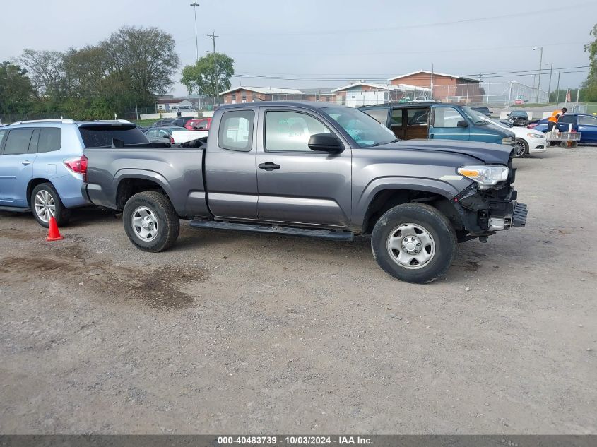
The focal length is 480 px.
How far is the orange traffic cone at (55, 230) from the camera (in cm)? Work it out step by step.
Edge pixels: (53, 217), (49, 241)
Physical size ≈ 37.1 cm
Size in the image = √((53 - 49)² + (241 - 217)²) = 24 px
Distance = focal length · physical size / size in the image = 480 · 37.1 / 24 = 742.0 cm
